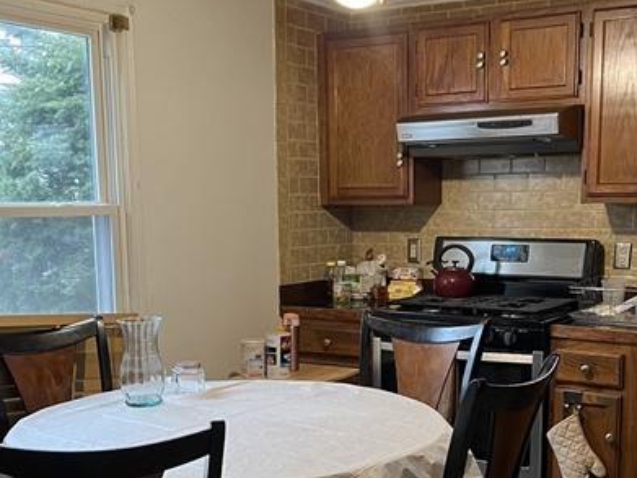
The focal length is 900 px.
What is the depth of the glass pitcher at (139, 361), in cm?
261.7
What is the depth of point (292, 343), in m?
4.025
